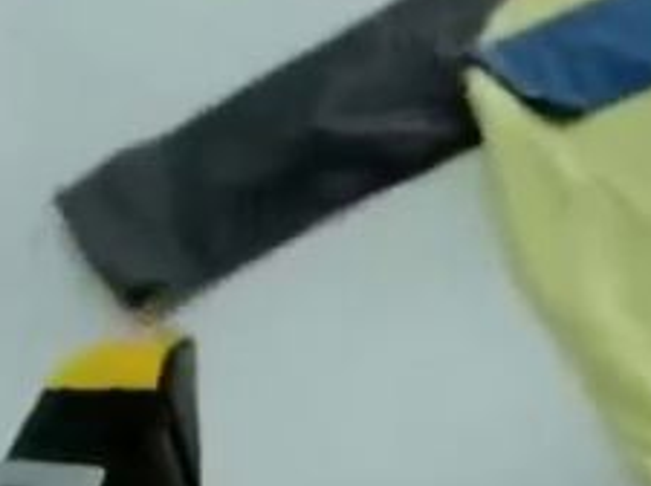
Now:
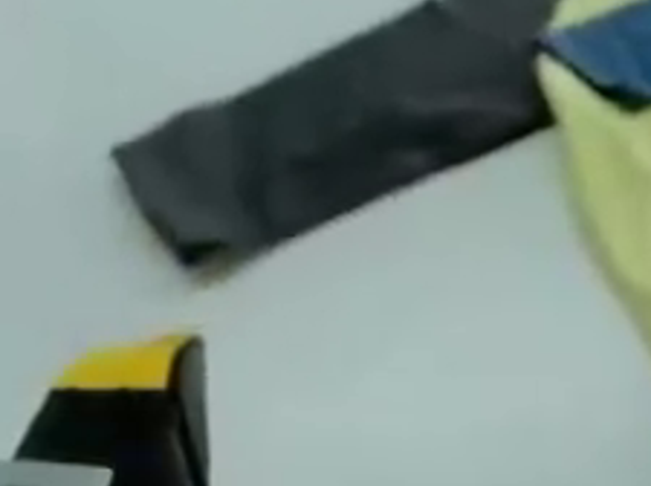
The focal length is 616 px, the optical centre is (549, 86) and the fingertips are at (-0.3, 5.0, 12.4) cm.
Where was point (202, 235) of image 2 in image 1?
[142, 276]
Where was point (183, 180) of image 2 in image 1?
[123, 221]
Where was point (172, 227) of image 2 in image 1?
[114, 268]
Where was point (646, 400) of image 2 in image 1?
[572, 426]
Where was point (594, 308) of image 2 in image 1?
[519, 333]
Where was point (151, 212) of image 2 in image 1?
[94, 255]
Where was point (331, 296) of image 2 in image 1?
[263, 329]
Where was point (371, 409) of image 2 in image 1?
[306, 438]
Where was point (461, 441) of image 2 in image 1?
[392, 467]
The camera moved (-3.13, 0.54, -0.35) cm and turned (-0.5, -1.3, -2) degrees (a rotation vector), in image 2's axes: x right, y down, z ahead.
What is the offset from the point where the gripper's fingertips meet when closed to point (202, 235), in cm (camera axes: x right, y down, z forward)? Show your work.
In image 1: (142, 276)
Lens distortion: too large to triangulate
Depth ≈ 24.9 cm
Right of the camera ≈ -16.3 cm
Down from the camera ≈ 7.0 cm
From the fingertips = (right, down, depth) - fingertips = (-16.3, 7.0, 24.9) - (-0.3, 5.0, 12.4) = (-16.0, 2.0, 12.5) cm
Between the fingers? no
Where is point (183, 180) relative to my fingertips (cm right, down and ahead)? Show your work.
In image 1: (123, 221)
Lens distortion: too large to triangulate
Depth ≈ 27.2 cm
Right of the camera ≈ -18.7 cm
Down from the camera ≈ 4.8 cm
From the fingertips = (right, down, depth) - fingertips = (-18.7, 4.8, 27.2) - (-0.3, 5.0, 12.4) = (-18.4, -0.2, 14.8) cm
Between the fingers? no
